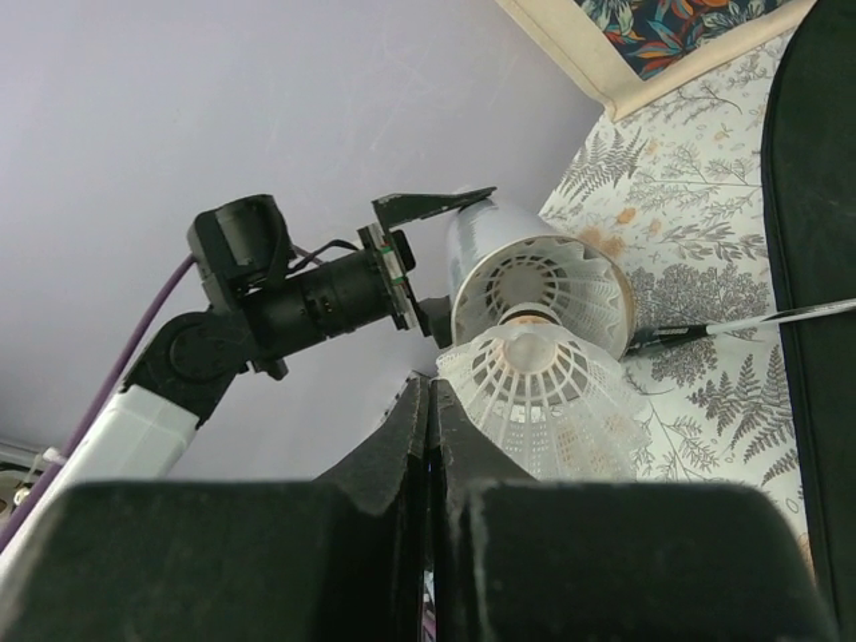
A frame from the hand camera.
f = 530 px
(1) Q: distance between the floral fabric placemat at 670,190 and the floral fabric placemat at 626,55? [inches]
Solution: approx. 6.6 inches
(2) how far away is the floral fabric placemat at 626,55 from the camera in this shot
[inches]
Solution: approx. 21.6 inches
